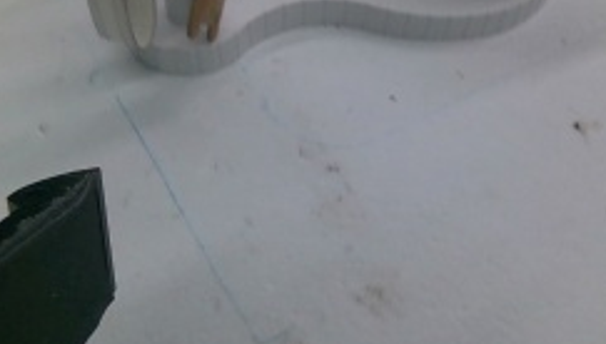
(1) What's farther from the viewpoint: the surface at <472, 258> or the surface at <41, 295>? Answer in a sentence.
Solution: Ranking the surface at <472, 258> and the surface at <41, 295> by depth, the farther comes out as the surface at <472, 258>.
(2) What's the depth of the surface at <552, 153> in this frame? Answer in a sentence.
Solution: The camera sees the surface at <552, 153> at a depth of 9 inches.
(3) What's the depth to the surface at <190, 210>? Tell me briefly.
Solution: The surface at <190, 210> is at a depth of 8 inches.
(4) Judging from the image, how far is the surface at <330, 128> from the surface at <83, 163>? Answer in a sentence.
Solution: Taking depth into account, the surface at <330, 128> and the surface at <83, 163> are 4 inches apart.
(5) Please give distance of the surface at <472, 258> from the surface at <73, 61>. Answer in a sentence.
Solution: The distance separating the surface at <472, 258> and the surface at <73, 61> is roughly 8 inches.
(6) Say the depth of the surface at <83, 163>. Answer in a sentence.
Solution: Looking through the camera, the surface at <83, 163> is about 8 inches away.
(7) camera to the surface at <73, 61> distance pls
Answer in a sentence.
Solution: The range from the camera to the surface at <73, 61> is 10 inches.
